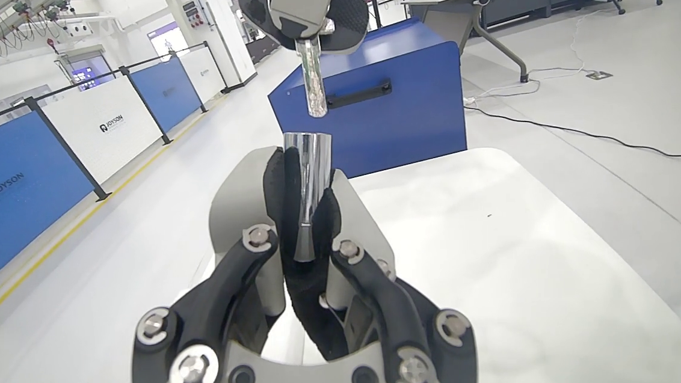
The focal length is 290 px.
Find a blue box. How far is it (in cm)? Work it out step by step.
Location: (405, 70)
Endpoints: (279, 123), (460, 78)
Apparent size = √((460 - 279)² + (123 - 78)²) = 187 px
True size ≈ 40.0 cm
Distance from the camera = focal length · true size / apparent size = 290 · 40.0 / 187 = 62.0 cm
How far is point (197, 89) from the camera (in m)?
5.279
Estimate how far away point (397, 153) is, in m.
0.655
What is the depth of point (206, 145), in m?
3.460
